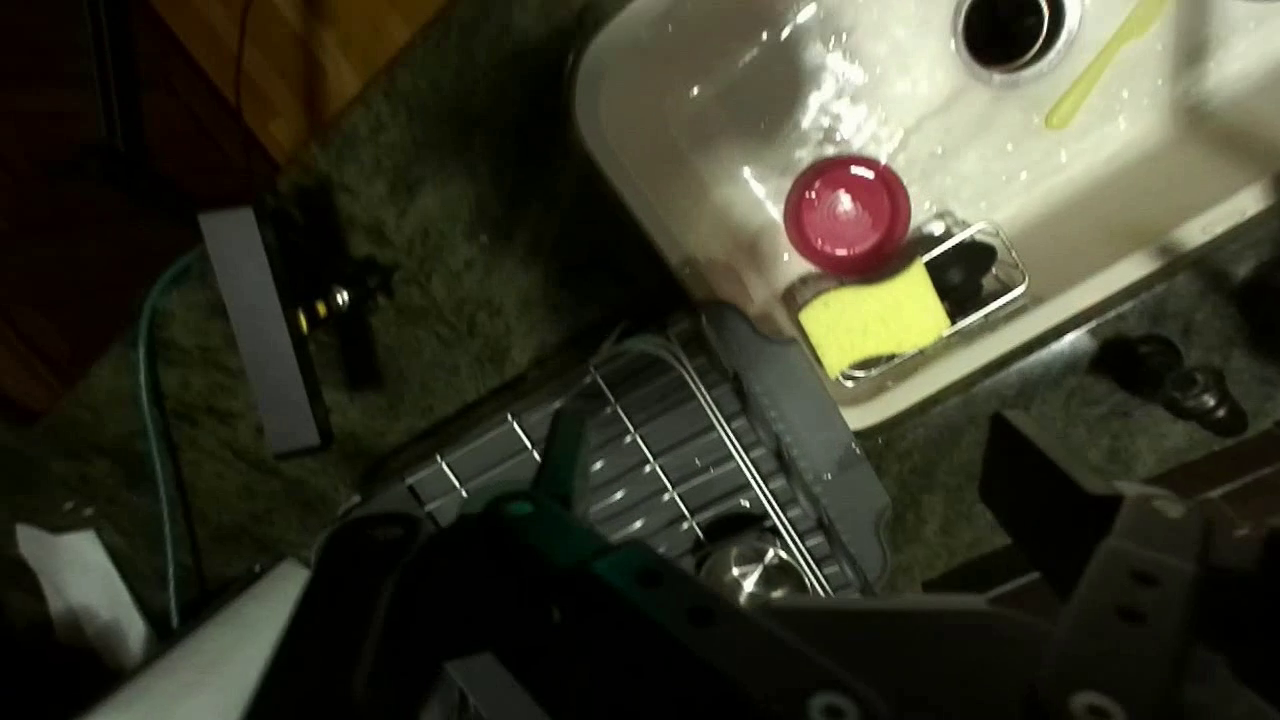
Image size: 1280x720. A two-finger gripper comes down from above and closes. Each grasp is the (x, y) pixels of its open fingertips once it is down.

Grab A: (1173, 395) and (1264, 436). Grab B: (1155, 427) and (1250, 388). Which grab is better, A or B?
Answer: B

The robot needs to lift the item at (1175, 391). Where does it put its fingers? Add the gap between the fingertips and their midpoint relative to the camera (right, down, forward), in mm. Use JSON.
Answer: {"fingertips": [[1163, 428], [1243, 383]], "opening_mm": 51, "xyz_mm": [355, 28, 468]}

